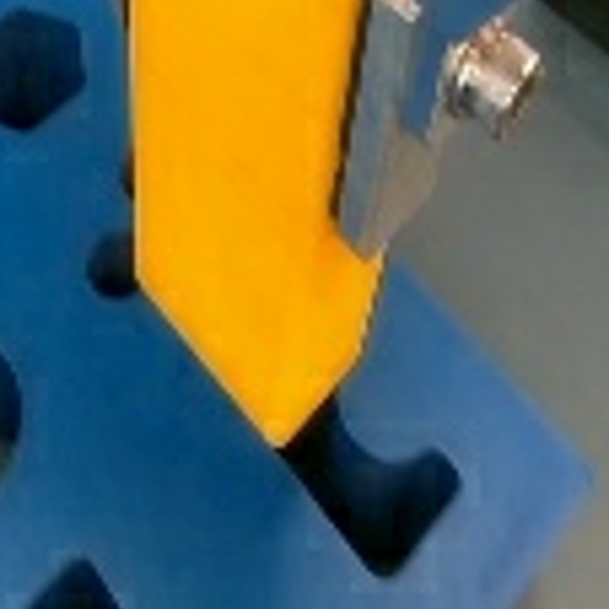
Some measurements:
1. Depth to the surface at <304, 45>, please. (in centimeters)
11.9 centimeters
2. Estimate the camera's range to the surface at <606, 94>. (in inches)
13.9 inches
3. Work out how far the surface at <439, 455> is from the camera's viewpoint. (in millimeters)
226 millimeters
